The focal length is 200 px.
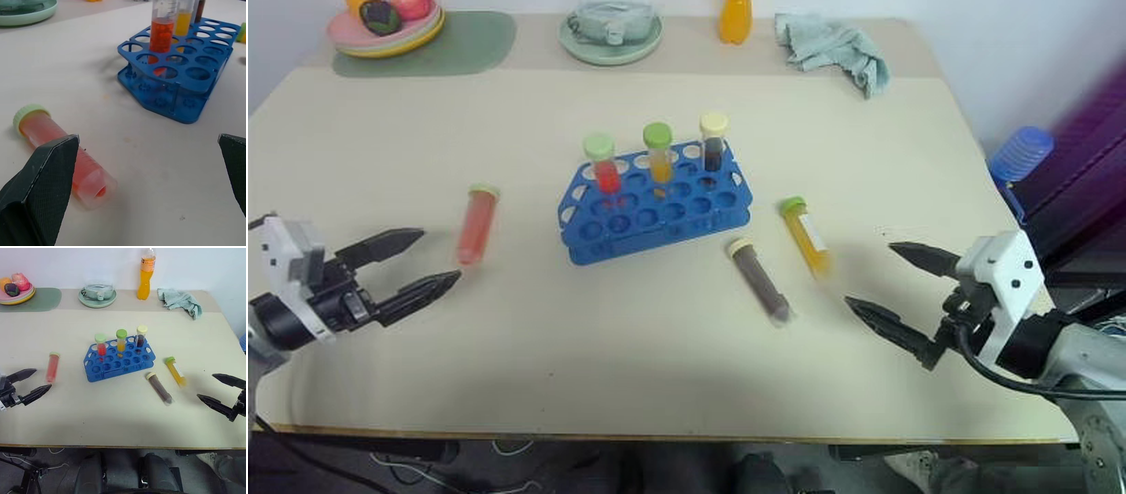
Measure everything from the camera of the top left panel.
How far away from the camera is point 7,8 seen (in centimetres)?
44.0

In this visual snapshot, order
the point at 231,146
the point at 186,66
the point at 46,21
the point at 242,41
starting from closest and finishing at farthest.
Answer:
the point at 231,146 → the point at 186,66 → the point at 242,41 → the point at 46,21

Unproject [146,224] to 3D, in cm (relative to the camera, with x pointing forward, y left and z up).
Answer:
(14.1, -1.7, -7.2)

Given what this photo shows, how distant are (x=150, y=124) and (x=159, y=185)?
76 millimetres

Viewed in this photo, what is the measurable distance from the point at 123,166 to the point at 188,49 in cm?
19.3

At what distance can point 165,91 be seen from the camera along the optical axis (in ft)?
0.85

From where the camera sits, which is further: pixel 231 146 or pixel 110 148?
pixel 110 148

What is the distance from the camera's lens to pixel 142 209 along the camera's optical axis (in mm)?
149

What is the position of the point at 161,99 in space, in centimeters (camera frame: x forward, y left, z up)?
(24.7, -4.8, 2.9)

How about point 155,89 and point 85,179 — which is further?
point 155,89

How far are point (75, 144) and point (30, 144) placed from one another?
119mm

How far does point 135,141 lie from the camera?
203 millimetres

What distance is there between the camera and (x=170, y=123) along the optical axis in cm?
22.3

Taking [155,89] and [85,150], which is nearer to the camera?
[85,150]

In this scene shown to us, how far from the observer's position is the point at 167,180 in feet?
0.55

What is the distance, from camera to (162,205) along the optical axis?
152 millimetres

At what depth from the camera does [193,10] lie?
0.33 metres

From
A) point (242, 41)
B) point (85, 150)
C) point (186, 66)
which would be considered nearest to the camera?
point (85, 150)

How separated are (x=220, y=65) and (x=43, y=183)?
0.24m

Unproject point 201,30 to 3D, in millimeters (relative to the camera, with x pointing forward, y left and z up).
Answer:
(323, -128, 152)

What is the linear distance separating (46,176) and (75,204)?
0.10 metres

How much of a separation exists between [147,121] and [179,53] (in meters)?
0.10

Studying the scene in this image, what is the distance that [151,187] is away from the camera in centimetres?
16.3
